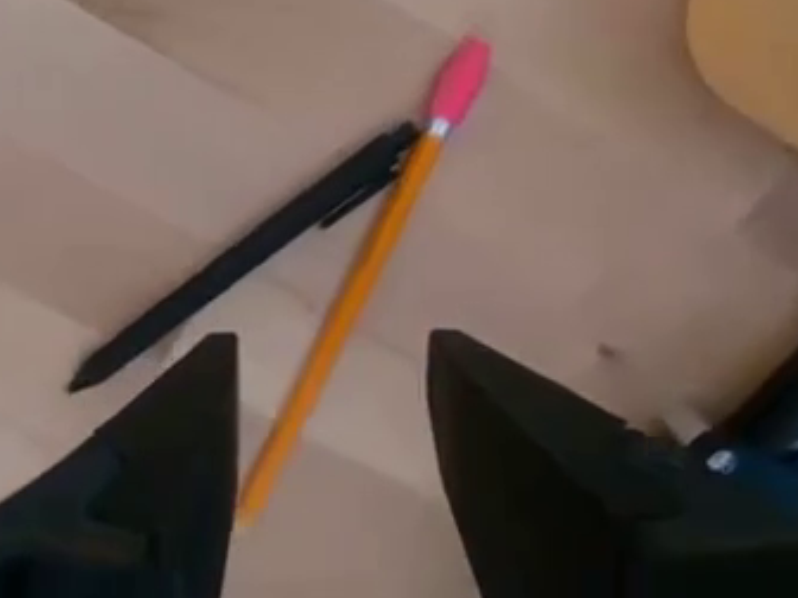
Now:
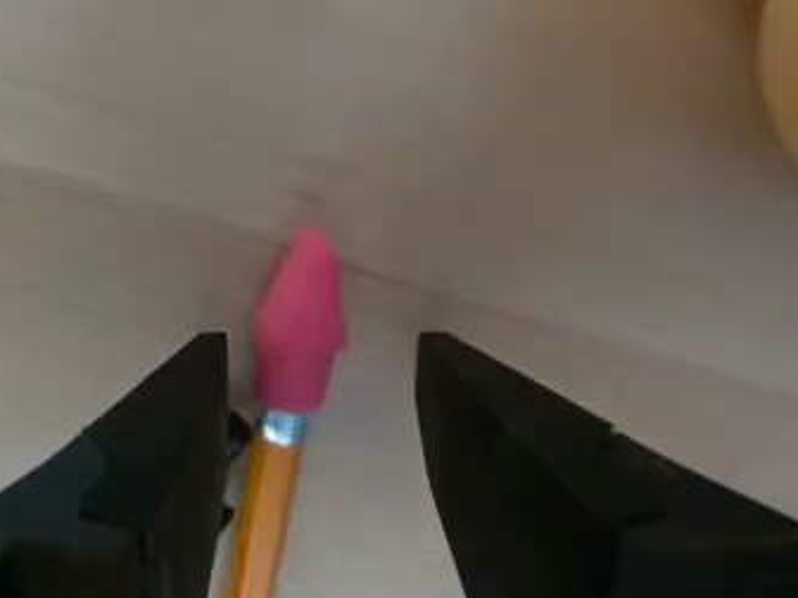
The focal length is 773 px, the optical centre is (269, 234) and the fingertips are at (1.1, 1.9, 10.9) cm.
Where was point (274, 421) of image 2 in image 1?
[437, 123]
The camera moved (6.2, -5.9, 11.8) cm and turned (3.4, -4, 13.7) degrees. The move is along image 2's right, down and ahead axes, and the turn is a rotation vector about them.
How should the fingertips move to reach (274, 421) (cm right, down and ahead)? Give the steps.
Match in image 1: (437, 123)
Lens distortion: small
With the camera's turn undone = (437, 123) rotated by (-3.4, 4, -13.7) degrees = (466, 124)
Disparity in y = 124 - 421 = -297 px
Pixels from centre = 124 - 234 = -110 px
Depth = (focal length * move down - pixels from centre * move ahead) / disparity = (773 * (-5.9) - (-110) * 11.8) / (-297) = (-4560.7 - (-1298)) / (-297) = -3262.7 / (-297) = 11.0 cm
Right of the camera = (x - centre x) * depth / focal length = (274 - 269) * 11.0 / 773 = 0.1 cm
Down from the camera = (y - centre y) * depth / focal length = (421 - 234) * 11.0 / 773 = 2.7 cm
From the fingertips = (right, down, depth) - fingertips = (0.1, 2.7, 11.0) - (1.1, 1.9, 10.9) = (-1.0, 0.8, 0.1) cm
Is that point where the fingertips would close? yes
